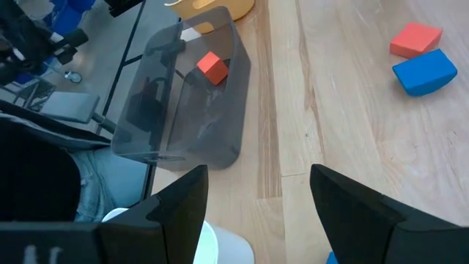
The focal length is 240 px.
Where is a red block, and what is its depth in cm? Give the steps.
Location: (213, 67)
Endpoints: (205, 76), (221, 60)
Span in pixels = sqrt((221 - 205)^2 + (76 - 60)^2) = 23 px
True span ≈ 3.1 cm
Distance = focal length * true span / span in pixels = 240 * 3.1 / 23 = 32.3 cm
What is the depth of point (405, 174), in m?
0.199
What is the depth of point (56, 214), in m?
0.533
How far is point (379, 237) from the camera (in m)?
0.062
